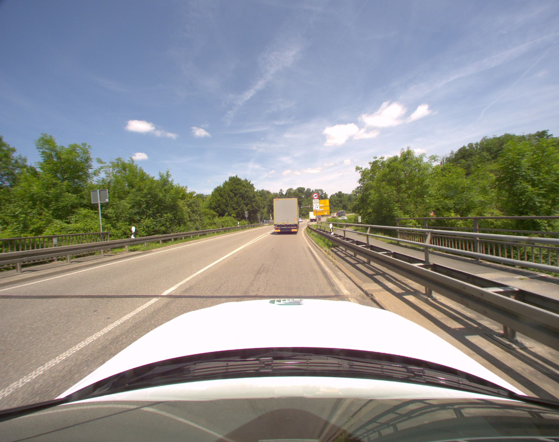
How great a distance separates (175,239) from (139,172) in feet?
20.2

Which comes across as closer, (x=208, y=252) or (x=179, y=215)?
(x=208, y=252)

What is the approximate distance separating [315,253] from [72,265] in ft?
29.3

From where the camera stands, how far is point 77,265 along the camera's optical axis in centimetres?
696

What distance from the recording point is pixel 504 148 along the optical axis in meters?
8.01

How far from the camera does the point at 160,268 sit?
6.90m

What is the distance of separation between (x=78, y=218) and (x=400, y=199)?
62.6ft

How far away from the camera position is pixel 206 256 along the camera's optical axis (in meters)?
9.11

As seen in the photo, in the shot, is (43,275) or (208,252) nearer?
(43,275)

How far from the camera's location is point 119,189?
47.3 ft

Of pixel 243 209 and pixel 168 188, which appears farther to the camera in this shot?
pixel 243 209

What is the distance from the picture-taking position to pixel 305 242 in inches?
562

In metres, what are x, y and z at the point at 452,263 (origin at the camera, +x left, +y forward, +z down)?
(-4.56, 5.65, 1.16)

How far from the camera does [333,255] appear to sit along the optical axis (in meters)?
7.98

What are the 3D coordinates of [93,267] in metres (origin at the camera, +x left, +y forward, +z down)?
(6.55, 7.20, 1.61)

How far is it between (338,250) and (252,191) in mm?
39800

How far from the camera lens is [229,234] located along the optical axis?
23052 millimetres

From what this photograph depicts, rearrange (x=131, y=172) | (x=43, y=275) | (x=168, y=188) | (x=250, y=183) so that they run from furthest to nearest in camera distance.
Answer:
(x=250, y=183) → (x=168, y=188) → (x=131, y=172) → (x=43, y=275)

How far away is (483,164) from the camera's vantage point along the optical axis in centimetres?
968

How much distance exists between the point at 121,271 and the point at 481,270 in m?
9.66

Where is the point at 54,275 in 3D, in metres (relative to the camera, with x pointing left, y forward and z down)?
(6.69, 6.10, 1.59)

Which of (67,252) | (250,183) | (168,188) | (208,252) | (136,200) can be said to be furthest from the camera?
(250,183)

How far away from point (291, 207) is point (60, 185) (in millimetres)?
16557
